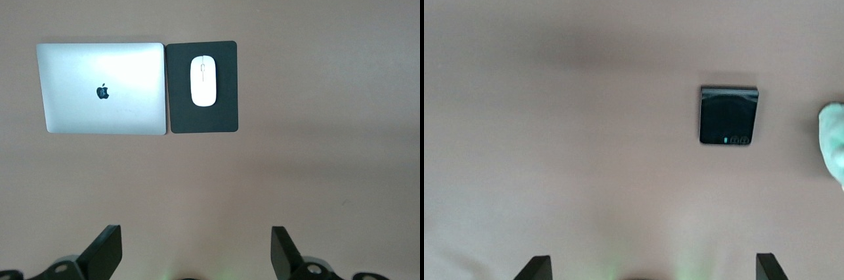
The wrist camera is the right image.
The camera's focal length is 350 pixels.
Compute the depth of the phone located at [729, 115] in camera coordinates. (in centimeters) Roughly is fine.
45
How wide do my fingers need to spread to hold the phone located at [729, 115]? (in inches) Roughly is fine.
3
